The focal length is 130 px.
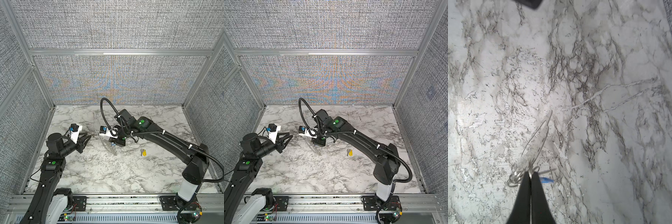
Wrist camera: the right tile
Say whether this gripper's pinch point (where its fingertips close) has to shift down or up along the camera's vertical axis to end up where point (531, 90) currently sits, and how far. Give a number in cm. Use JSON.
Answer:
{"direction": "up", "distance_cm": 9.9}

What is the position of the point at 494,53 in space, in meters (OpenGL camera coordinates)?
(-0.165, 0.141, -0.287)

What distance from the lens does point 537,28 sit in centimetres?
33.5

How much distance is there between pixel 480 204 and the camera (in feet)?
0.782

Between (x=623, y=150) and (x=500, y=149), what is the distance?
307 millimetres

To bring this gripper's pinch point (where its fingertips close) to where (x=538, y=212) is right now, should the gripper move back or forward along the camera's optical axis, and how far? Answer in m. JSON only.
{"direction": "back", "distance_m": 0.033}

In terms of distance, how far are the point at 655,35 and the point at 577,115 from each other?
1.175ft

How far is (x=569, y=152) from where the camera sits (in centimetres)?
31.7

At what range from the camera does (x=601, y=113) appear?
1.181ft

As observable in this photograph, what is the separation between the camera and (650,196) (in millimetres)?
371

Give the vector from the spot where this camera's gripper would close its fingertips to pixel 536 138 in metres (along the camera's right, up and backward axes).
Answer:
(-0.035, -0.012, -0.202)

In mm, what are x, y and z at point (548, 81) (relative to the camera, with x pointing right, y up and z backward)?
(-32, 74, -324)

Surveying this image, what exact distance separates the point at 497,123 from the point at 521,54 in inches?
7.00

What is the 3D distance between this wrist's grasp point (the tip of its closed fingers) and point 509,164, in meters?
0.207

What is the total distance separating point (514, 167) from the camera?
27.0cm

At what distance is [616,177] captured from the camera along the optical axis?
0.348m

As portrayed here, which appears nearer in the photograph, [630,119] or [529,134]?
[529,134]

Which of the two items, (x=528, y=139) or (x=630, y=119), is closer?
(x=528, y=139)

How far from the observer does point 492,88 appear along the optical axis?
0.900 ft

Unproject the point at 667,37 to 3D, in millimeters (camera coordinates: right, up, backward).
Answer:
(325, 220, -472)

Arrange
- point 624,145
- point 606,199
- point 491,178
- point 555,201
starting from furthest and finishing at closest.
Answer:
1. point 624,145
2. point 606,199
3. point 555,201
4. point 491,178

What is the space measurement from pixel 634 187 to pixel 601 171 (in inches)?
3.52

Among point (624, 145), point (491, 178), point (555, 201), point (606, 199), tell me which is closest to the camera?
point (491, 178)

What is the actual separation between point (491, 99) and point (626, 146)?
1.174 ft

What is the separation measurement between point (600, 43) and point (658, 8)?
252mm

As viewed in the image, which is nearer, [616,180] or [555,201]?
[555,201]

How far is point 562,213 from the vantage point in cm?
29.4
